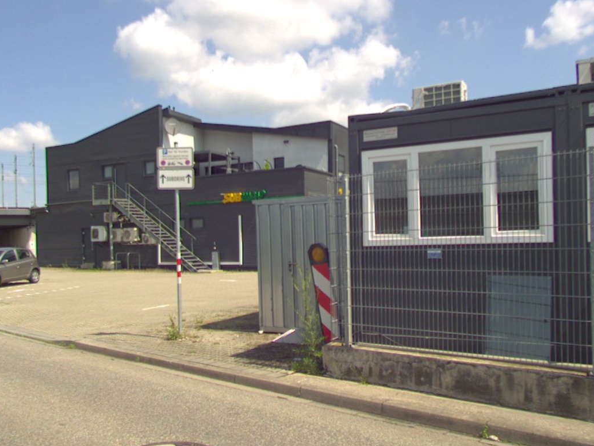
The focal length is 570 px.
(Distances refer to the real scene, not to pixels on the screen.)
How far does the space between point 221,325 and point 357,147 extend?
561 cm

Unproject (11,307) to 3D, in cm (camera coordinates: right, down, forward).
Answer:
(-829, 238, 1641)

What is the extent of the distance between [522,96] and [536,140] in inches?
18.0

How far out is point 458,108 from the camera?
246 inches

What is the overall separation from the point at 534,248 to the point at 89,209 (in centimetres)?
3121

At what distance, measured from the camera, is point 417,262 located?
6255 millimetres

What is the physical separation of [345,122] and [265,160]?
990 inches

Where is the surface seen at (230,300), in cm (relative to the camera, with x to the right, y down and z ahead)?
(-191, 217, 1641)

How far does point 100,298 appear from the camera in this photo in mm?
18558

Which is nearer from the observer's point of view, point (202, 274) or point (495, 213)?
point (495, 213)

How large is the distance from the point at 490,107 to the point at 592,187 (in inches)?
49.2

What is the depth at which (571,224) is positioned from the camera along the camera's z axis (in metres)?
5.20

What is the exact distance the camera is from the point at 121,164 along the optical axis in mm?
32307

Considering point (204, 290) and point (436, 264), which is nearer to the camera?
point (436, 264)

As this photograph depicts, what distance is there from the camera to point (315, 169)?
30276 mm

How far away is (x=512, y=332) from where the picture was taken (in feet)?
17.8

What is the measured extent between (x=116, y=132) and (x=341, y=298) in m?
28.5

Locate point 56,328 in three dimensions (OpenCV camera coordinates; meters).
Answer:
(-5.17, 2.19, 12.11)

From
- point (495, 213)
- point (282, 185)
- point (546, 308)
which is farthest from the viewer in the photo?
point (282, 185)

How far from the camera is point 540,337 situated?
17.2 feet

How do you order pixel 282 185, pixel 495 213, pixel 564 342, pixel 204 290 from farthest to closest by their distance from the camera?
pixel 282 185 → pixel 204 290 → pixel 495 213 → pixel 564 342

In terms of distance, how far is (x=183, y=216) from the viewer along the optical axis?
30.2 metres
